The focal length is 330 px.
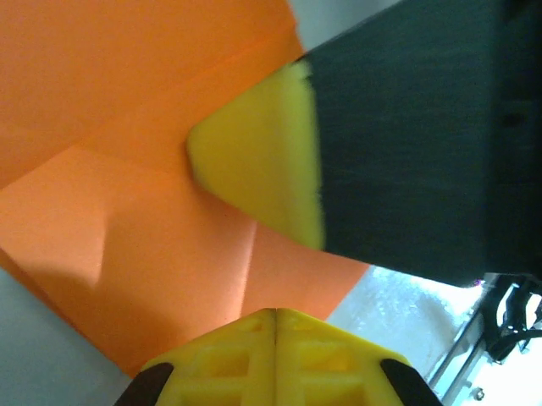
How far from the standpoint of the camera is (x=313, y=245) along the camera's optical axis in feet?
0.206

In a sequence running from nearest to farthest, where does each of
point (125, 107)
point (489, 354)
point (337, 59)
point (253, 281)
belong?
point (337, 59) < point (125, 107) < point (253, 281) < point (489, 354)

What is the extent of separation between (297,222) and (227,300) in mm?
50

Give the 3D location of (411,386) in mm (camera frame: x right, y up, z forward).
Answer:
(24, -31, 56)

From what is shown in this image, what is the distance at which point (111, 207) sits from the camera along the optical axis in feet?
0.256

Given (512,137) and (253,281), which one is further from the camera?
(253,281)

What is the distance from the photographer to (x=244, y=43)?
92 mm

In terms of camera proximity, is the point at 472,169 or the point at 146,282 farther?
the point at 146,282

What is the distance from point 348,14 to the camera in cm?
11.5

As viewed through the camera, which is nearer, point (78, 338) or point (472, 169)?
point (472, 169)

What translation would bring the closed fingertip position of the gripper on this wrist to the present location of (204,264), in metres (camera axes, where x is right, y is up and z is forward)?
(-0.020, 0.017, 0.001)

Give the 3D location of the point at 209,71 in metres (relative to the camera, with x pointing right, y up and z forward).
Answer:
(-0.016, 0.034, 0.086)

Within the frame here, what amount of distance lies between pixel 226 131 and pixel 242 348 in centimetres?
4.6

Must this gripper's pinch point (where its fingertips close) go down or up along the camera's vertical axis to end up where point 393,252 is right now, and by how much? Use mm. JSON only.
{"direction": "up", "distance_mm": 26}

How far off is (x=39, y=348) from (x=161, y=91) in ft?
0.213

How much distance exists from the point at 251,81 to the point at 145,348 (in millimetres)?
79

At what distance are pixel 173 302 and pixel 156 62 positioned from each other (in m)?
0.062

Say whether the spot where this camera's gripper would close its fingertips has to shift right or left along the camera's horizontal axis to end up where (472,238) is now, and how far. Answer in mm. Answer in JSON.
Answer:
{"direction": "right", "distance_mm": 34}

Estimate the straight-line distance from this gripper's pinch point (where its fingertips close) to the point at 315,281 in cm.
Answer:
3.5

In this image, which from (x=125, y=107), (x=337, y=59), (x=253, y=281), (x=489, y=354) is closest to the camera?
(x=337, y=59)

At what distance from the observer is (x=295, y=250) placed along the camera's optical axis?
0.381 feet

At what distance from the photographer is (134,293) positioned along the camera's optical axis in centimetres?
8.4

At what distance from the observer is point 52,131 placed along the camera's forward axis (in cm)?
6.9

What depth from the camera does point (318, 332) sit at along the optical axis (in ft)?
0.247

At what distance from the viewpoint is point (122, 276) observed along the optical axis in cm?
8.1

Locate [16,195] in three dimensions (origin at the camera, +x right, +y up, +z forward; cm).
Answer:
(-5.2, 0.1, 6.7)

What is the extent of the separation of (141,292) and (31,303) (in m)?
0.023
